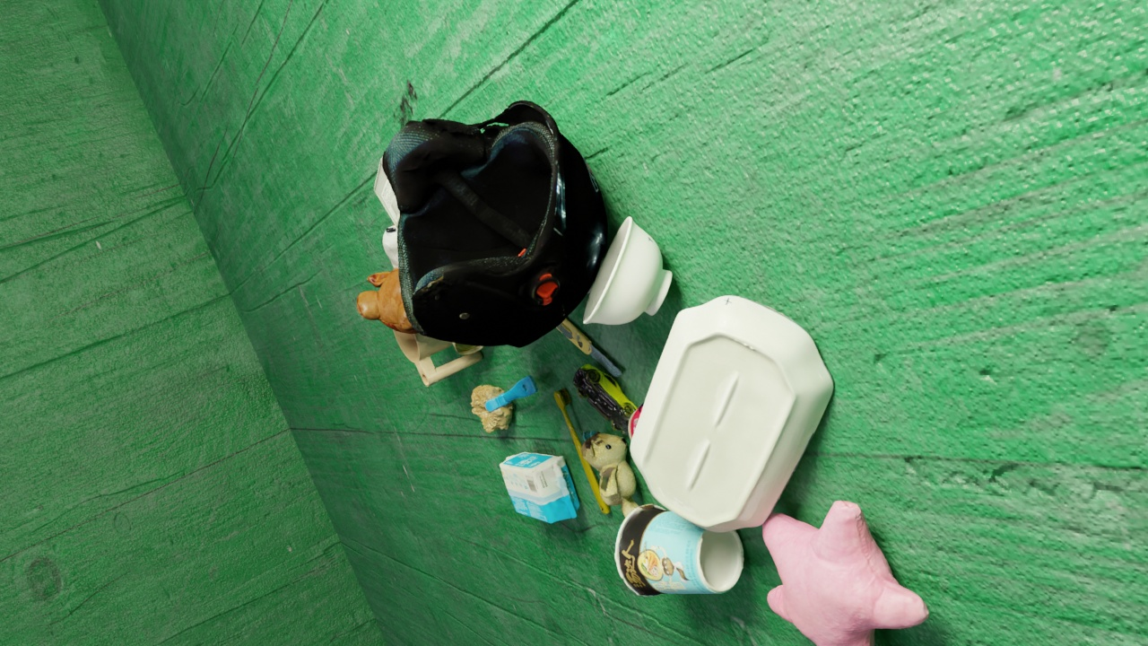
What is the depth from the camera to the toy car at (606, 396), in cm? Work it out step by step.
Edge pixels: (574, 376), (631, 431)
Physical size parallel to the image plane ≈ 9.8 cm
Size in the image = √((631 − 574)² + (431 − 376)²) = 79 px
Focal length ≈ 820 px
Depth = focal length × physical size ÷ size in the image = 820 × 9.8 ÷ 79 = 101.7 cm
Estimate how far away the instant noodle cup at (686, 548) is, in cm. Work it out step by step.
Edge pixels: (614, 550), (743, 550)
Physical size parallel to the image plane ≈ 14.9 cm
Size in the image = 743 − 614 = 129 px
Depth = focal length × physical size ÷ size in the image = 820 × 14.9 ÷ 129 = 94.7 cm
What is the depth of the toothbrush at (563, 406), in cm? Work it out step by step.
Edge pixels: (559, 389), (603, 513)
Physical size parallel to the image plane ≈ 18.3 cm
Size in the image = √((603 − 559)² + (513 − 389)²) = 132 px
Depth = focal length × physical size ÷ size in the image = 820 × 18.3 ÷ 132 = 113.7 cm
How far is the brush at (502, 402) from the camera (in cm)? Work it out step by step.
Edge pixels: (471, 405), (536, 391)
Physical size parallel to the image plane ≈ 10.0 cm
Size in the image = √((536 − 471)² + (405 − 391)²) = 66 px
Depth = focal length × physical size ÷ size in the image = 820 × 10.0 ÷ 66 = 124.2 cm
